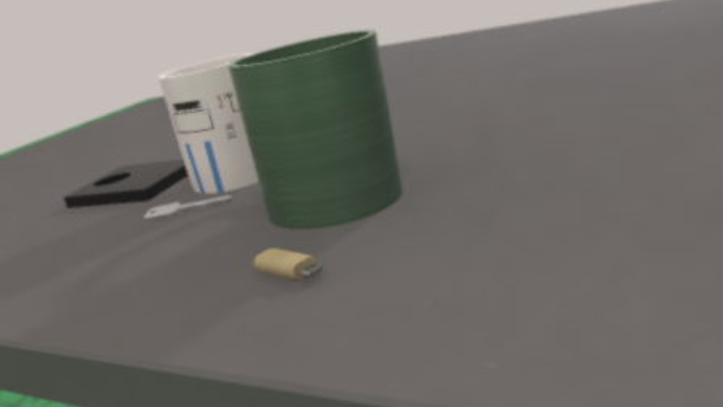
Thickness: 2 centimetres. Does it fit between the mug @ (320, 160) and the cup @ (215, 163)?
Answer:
Nope
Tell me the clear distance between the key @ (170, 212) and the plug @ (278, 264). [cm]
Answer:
11
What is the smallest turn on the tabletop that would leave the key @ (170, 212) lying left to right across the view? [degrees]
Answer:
3
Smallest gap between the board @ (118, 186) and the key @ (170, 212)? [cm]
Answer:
3
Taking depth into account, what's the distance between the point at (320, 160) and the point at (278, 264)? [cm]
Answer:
6
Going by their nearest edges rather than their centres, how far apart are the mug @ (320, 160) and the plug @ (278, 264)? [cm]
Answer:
4
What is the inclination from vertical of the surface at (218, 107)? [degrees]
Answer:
0
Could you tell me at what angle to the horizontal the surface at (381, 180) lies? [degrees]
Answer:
89
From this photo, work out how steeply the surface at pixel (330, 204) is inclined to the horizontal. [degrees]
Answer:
89
